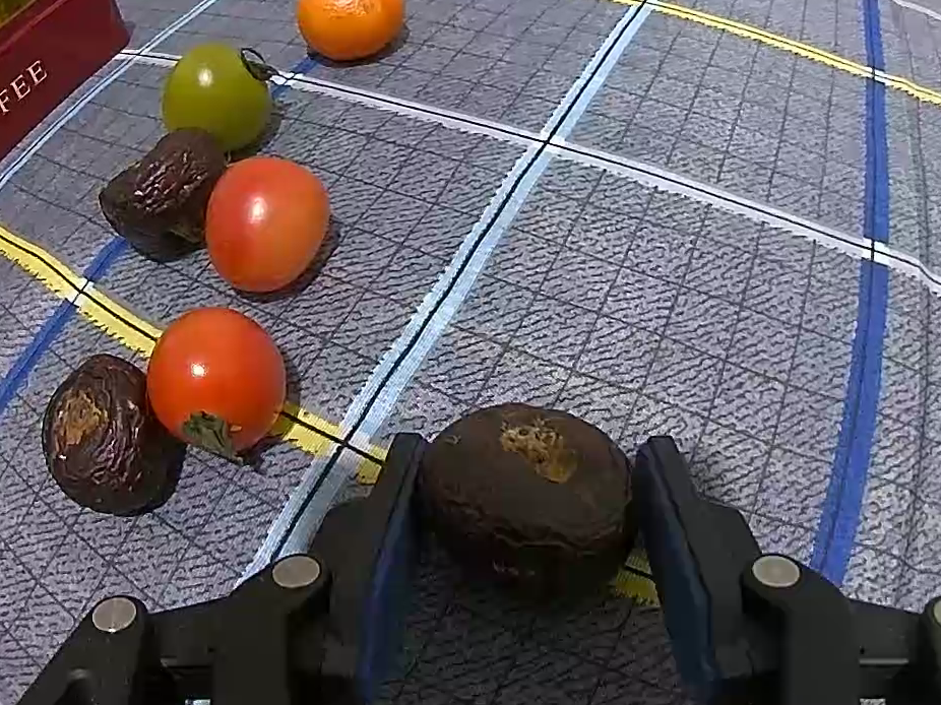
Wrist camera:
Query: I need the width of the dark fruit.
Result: 3.9 centimeters
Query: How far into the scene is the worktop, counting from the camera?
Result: 16.9 centimeters
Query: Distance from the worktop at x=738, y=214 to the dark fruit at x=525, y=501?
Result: 11.0 centimeters
